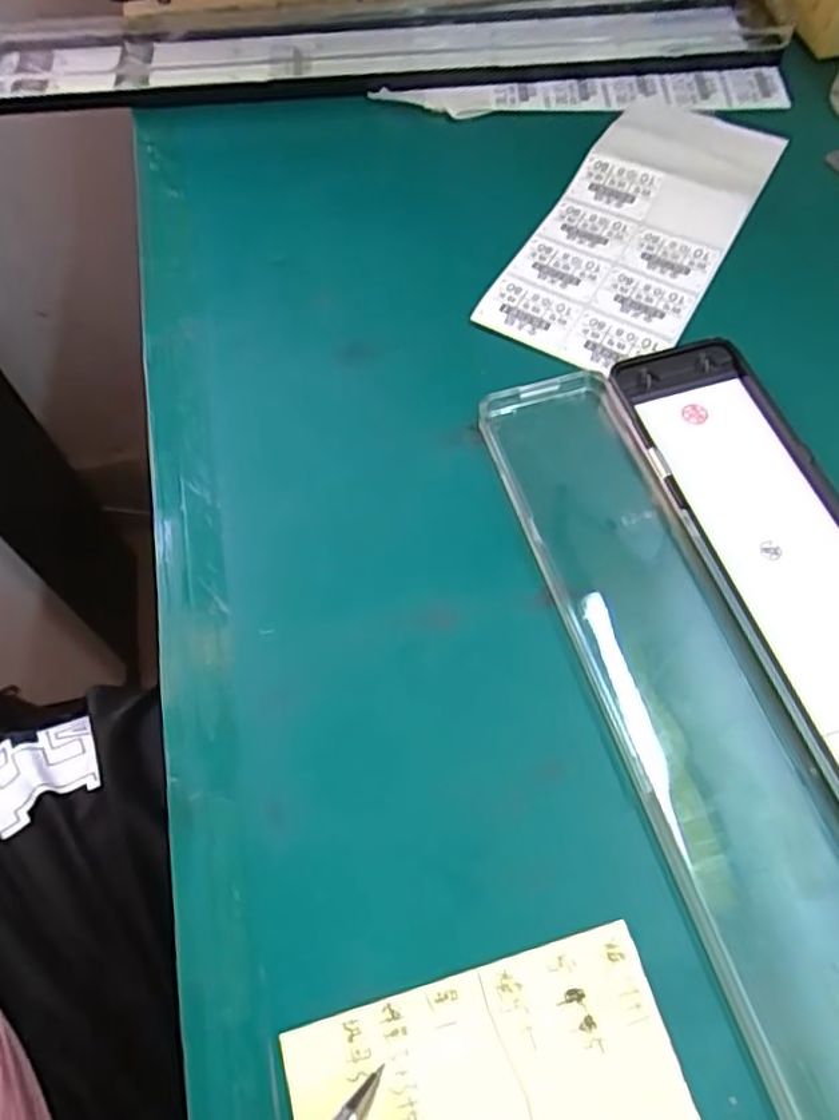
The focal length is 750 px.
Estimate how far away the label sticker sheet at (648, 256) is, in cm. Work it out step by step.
Opposite edges: (699, 113), (560, 361)
Physical size ≈ 13.8 cm
Size in pixels = sqrt((699 - 560)^2 + (361 - 113)^2) = 284 px
Distance = focal length * physical size / size in pixels = 750 * 13.8 / 284 = 36.4 cm
